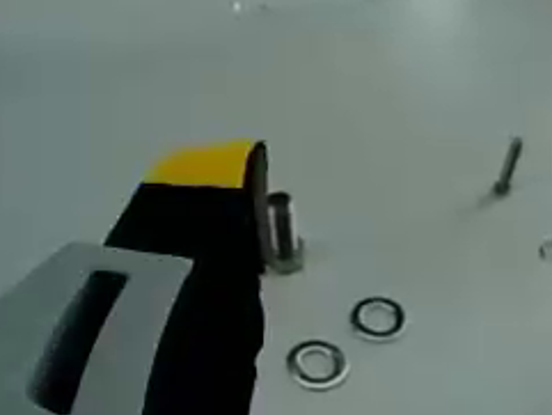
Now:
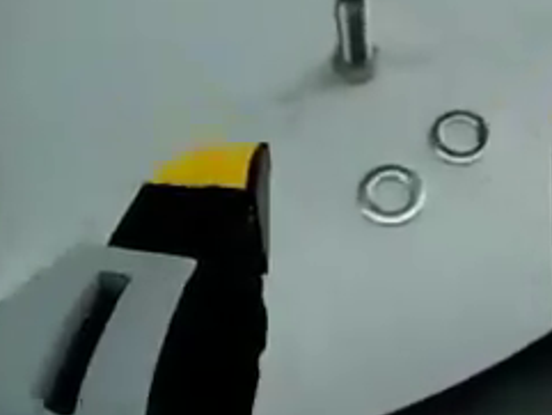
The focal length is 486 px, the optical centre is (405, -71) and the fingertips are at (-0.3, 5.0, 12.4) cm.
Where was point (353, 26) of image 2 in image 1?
[281, 224]
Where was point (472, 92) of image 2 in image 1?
[388, 281]
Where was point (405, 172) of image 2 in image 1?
[329, 347]
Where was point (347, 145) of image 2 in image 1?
[276, 323]
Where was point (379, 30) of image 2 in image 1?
[301, 226]
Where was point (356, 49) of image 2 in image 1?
[283, 244]
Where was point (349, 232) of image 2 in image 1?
[283, 394]
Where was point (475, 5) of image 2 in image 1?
[391, 207]
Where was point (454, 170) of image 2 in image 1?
[374, 347]
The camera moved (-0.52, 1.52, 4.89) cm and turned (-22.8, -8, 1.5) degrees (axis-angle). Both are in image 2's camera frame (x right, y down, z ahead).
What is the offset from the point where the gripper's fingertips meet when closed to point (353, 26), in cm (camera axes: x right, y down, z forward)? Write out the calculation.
Match in image 1: (281, 224)
Lens distortion: too large to triangulate
Estimated depth ≈ 26.5 cm
Right of the camera = (x - centre x) * depth / focal length = (353 - 405) * 26.5 / 486 = -2.8 cm
Down from the camera = (y - centre y) * depth / focal length = (26 - (-71)) * 26.5 / 486 = 5.3 cm
Offset = (right, down, depth) - fingertips = (-2.8, 5.3, 26.5) - (-0.3, 5.0, 12.4) = (-2.5, 0.3, 14.1) cm
Would closing now pinch that exact spot? no
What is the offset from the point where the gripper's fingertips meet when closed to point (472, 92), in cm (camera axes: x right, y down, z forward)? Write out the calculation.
Match in image 1: (388, 281)
Lens distortion: too large to triangulate
Estimated depth ≈ 28.7 cm
Right of the camera ≈ 4.2 cm
Down from the camera ≈ 10.1 cm
Offset = (right, down, depth) - fingertips = (4.2, 10.1, 28.7) - (-0.3, 5.0, 12.4) = (4.5, 5.1, 16.3) cm
Would closing now pinch that exact spot? no
